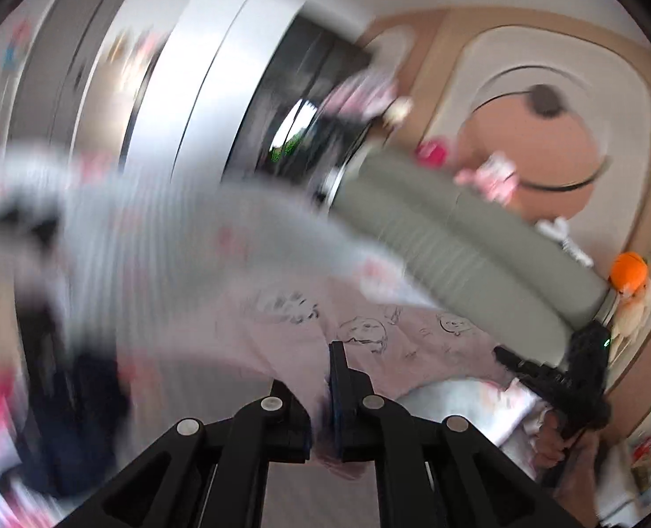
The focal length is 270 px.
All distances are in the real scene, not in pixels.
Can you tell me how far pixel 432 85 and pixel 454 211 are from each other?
982mm

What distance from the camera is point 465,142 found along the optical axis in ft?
3.996

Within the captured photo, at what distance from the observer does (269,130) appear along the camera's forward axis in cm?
190.5

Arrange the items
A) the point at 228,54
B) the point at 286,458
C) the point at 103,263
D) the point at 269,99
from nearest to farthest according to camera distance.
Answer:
the point at 286,458
the point at 103,263
the point at 228,54
the point at 269,99

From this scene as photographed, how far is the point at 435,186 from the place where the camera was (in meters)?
1.158

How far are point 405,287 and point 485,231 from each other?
0.419m

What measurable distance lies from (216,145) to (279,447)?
207.8 centimetres

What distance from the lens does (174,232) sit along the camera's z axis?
671 millimetres

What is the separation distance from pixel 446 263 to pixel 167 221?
992 mm

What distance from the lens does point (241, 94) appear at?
161.6cm

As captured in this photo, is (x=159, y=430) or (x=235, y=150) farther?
(x=235, y=150)

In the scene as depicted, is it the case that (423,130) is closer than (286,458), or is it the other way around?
(286,458)

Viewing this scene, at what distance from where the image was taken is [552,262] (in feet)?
2.270

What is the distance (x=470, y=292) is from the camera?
0.887 metres

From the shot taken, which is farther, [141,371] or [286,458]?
[141,371]

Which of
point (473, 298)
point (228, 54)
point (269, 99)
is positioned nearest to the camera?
point (473, 298)

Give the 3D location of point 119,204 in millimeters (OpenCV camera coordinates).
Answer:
(-619, -192, 640)

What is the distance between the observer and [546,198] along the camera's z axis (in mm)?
841

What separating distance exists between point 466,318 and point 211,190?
1.066 metres

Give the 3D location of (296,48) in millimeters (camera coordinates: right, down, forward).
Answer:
(-205, -1670, 1605)

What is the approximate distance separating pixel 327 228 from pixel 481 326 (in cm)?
68.7

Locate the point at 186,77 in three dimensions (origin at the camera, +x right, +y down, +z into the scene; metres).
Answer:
(-0.939, -1.309, 1.374)

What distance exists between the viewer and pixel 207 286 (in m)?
0.564
